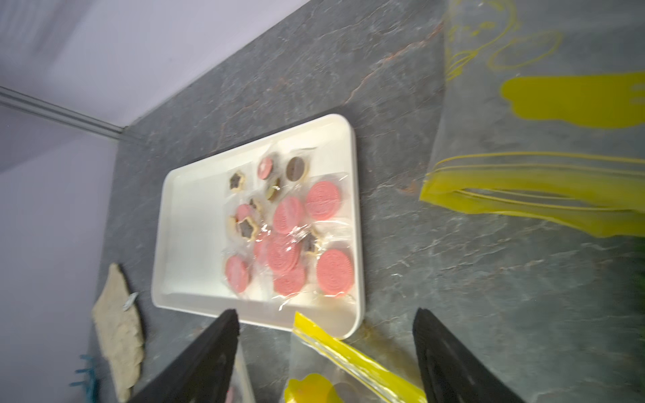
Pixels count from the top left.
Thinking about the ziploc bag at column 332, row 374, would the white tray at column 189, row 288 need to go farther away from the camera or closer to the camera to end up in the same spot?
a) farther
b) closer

b

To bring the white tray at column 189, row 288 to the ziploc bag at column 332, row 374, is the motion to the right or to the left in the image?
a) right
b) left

a

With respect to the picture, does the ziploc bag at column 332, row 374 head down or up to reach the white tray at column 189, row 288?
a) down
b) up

b

